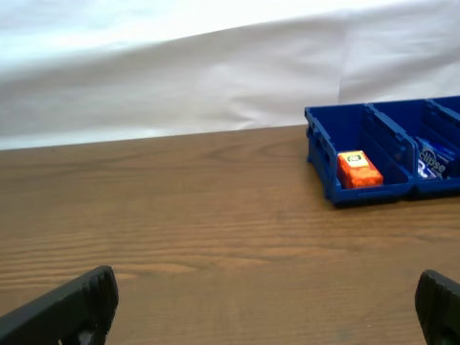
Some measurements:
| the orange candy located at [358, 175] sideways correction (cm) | right: 10.3 |
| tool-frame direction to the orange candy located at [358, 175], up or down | down |
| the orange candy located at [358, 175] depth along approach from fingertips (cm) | 27.6 |
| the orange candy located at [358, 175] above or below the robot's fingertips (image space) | above |
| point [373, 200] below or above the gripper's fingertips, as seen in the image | above |
